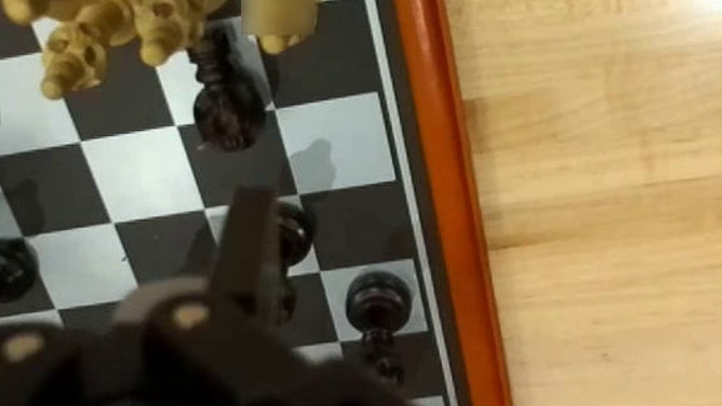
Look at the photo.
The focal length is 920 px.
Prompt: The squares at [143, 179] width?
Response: approx. 0.040 metres

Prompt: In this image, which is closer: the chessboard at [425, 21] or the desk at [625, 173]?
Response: the chessboard

